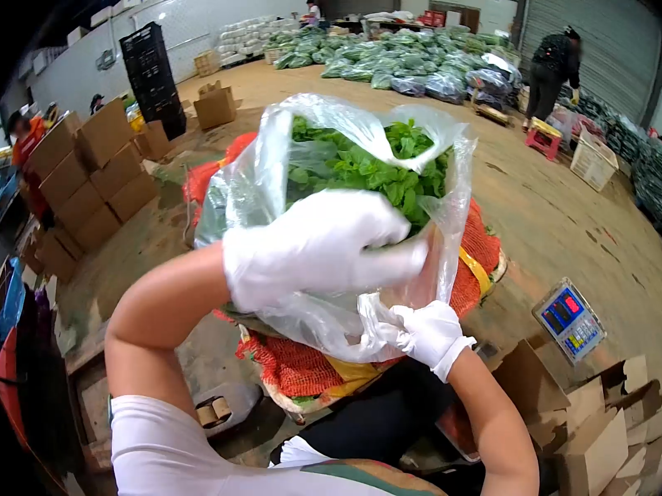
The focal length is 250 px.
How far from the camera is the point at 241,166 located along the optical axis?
364 mm

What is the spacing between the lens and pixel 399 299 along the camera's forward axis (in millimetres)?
387

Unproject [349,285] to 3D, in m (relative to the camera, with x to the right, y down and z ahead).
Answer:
(0.013, 0.027, 0.180)

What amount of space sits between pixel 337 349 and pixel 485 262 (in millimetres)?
429

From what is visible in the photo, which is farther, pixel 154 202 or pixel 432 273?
pixel 154 202

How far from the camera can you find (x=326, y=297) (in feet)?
1.09

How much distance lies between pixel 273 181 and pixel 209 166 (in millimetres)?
707

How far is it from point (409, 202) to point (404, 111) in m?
0.22

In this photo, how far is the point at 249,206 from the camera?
1.029ft

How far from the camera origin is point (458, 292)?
455 mm

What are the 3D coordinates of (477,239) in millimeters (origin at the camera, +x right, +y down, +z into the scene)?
(336, -22, 514)

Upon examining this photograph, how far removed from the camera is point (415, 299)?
1.260 feet

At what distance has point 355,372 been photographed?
0.43 meters

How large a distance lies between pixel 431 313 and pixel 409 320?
0.101 feet

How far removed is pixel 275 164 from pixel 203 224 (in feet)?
0.47

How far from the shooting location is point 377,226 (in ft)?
0.61

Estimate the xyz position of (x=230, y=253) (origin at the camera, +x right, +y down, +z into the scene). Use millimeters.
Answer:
(-70, 4, 167)

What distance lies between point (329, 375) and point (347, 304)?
0.598ft

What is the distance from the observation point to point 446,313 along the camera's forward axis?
0.30 metres
